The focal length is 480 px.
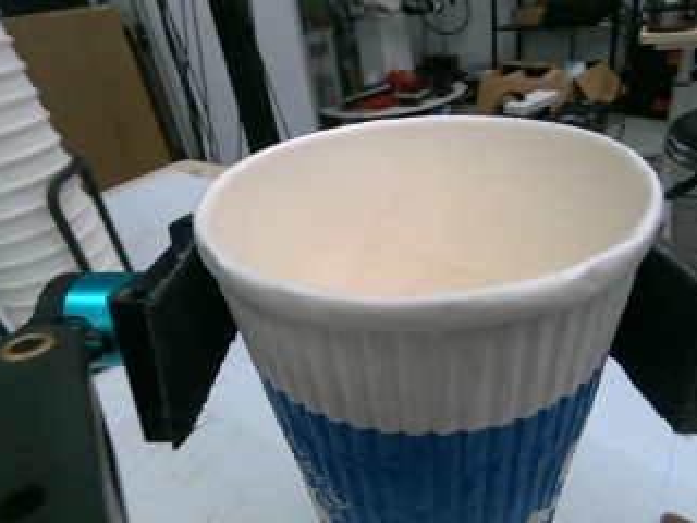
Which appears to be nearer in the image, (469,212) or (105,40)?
(469,212)

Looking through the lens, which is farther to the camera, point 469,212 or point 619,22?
point 619,22

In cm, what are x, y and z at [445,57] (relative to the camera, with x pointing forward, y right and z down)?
(306.8, 63.9, -133.8)

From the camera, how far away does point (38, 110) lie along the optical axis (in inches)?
11.44

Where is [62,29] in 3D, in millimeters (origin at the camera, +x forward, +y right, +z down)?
(1642, -968, -787)

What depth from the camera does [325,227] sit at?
98 mm

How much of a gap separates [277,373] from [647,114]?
2957 mm

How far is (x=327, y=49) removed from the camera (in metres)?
2.88

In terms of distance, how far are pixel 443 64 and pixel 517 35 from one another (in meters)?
0.52

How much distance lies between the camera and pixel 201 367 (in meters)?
0.09

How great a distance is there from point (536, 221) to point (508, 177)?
11 millimetres

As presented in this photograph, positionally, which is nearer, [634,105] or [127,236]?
[127,236]

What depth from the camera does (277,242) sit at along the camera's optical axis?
0.09 m

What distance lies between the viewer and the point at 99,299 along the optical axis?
0.08m

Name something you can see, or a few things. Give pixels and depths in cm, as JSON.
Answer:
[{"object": "cup", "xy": [434, 393], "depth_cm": 5.8}]

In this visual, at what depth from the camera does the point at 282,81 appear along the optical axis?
2228mm

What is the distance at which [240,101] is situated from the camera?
1.43 meters

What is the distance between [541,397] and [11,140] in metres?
0.32
